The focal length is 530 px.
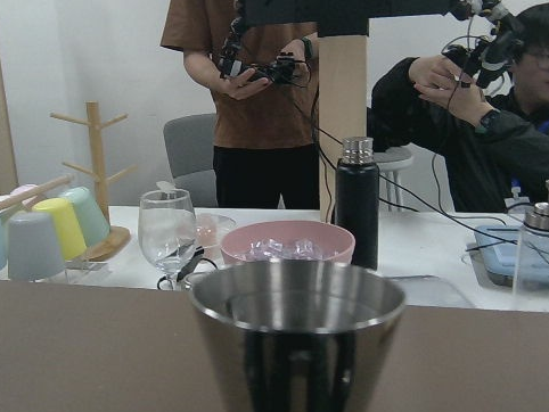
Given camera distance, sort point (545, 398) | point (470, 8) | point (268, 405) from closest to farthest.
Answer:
1. point (268, 405)
2. point (545, 398)
3. point (470, 8)

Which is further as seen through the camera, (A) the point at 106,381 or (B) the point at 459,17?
(B) the point at 459,17

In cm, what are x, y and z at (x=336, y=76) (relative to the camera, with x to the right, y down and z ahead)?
(12.7, -26.5, 108.7)

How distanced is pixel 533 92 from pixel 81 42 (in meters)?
2.032

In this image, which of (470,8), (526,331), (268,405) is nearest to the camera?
(268,405)

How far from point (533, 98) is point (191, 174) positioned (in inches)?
53.56

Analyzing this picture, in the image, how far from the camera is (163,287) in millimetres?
832

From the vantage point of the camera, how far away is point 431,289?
748mm

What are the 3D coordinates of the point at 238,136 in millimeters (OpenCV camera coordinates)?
(-108, -210, 1581)

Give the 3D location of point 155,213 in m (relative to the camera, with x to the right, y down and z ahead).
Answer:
(-0.145, 0.009, 0.641)

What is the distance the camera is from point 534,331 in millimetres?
492

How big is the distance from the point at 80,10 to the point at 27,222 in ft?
6.921

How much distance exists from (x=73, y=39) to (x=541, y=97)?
2.088 m

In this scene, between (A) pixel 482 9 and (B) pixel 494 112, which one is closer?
(A) pixel 482 9

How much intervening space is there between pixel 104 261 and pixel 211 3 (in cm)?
84.3

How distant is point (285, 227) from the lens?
86.9 cm

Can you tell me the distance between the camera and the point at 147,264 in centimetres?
96.5

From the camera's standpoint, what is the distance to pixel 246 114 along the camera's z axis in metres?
1.547

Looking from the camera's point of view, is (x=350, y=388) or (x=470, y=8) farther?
(x=470, y=8)

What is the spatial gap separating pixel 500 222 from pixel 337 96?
0.429 m

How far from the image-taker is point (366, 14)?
3.434 ft

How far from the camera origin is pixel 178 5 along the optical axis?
4.875 ft

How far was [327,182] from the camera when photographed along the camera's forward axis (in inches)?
44.48
